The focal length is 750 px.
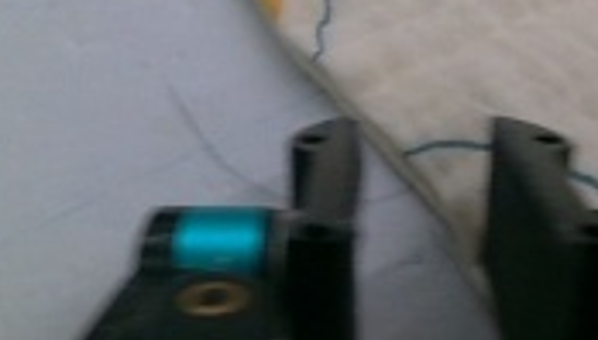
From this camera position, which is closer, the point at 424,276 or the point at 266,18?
the point at 424,276

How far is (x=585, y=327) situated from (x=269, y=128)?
6.8 cm

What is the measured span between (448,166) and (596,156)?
25 mm

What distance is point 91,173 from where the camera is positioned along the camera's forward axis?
0.126m

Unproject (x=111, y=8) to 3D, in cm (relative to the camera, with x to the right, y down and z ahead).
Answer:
(-3.5, -3.0, 14.2)

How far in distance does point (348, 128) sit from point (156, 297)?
5.4 centimetres

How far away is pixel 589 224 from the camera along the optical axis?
73 mm

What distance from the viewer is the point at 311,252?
0.240 ft

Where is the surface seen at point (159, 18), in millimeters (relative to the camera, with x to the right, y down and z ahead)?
(-26, -28, 140)

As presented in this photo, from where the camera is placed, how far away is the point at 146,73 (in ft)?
0.441

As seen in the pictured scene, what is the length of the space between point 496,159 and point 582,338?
0.026 m

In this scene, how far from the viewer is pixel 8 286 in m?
0.118

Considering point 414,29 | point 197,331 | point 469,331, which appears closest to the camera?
point 197,331

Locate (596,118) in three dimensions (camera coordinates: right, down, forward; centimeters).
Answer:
(5.1, -0.9, 12.3)

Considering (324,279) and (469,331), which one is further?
(469,331)

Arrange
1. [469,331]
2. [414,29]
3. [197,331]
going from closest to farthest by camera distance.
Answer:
1. [197,331]
2. [469,331]
3. [414,29]

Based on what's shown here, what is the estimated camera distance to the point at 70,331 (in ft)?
0.373

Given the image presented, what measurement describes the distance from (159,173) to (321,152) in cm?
4.2

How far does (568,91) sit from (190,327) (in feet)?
0.284

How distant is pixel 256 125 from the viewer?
12.8cm

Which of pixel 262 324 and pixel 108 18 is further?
pixel 108 18

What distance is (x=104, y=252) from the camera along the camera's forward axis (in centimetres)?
11.9

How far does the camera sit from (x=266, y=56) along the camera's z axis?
134 millimetres
